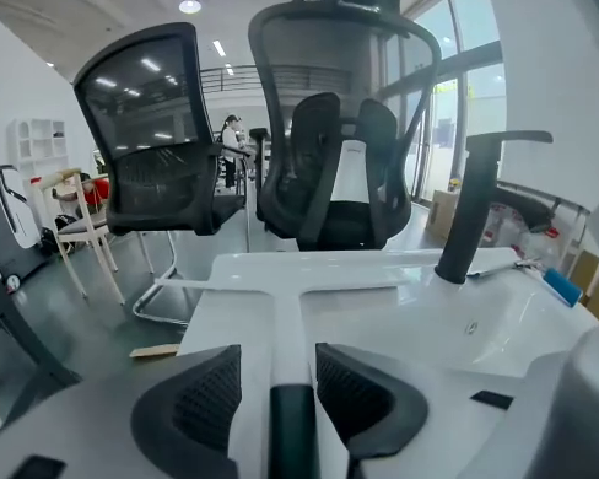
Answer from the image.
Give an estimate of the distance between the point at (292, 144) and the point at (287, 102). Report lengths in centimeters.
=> 12 cm
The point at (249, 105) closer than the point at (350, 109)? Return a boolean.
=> false
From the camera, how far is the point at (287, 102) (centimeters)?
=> 45 cm
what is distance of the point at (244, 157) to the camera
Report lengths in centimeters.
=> 75 cm
